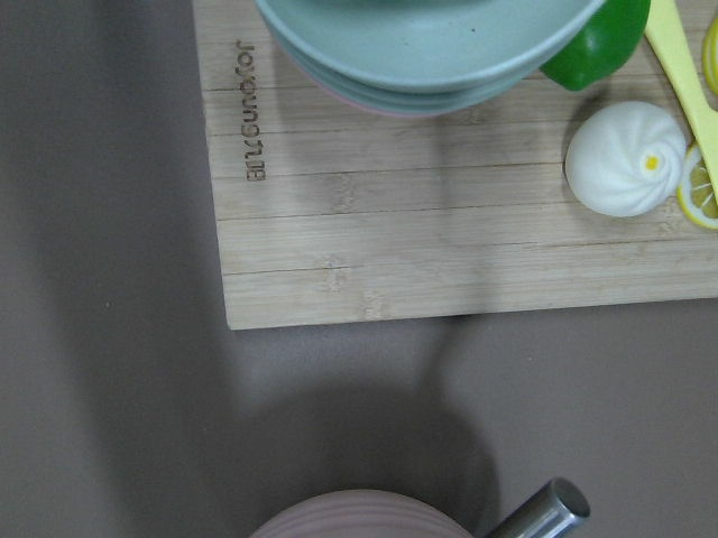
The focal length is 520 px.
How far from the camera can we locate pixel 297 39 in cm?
16.6

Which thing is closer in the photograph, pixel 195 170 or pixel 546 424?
pixel 195 170

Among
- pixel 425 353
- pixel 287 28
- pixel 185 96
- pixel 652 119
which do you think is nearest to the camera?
pixel 287 28

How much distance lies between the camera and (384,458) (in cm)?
33.7

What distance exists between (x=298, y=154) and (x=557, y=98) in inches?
5.64

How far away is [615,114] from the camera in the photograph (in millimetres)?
262

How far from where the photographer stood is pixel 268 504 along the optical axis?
1.109ft

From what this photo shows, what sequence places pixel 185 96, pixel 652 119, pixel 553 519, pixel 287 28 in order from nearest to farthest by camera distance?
pixel 287 28
pixel 553 519
pixel 652 119
pixel 185 96

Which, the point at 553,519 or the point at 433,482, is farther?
the point at 433,482

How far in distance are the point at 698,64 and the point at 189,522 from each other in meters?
0.409

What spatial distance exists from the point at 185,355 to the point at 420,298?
14.5cm

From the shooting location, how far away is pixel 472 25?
208mm

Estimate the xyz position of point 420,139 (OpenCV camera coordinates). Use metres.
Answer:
(0.032, -0.069, 0.281)

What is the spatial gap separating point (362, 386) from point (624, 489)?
0.647 feet

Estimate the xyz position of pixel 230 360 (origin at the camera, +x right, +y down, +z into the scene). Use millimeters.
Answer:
(-79, 57, 316)

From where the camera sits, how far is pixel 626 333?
1.085 ft

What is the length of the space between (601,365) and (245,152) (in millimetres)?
257

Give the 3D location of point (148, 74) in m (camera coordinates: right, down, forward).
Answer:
(-0.114, -0.104, 0.280)

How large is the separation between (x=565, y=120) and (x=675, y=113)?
0.062 metres

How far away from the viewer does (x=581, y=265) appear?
0.304 metres

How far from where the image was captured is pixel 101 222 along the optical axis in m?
0.294

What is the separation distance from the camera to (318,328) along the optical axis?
0.316 metres
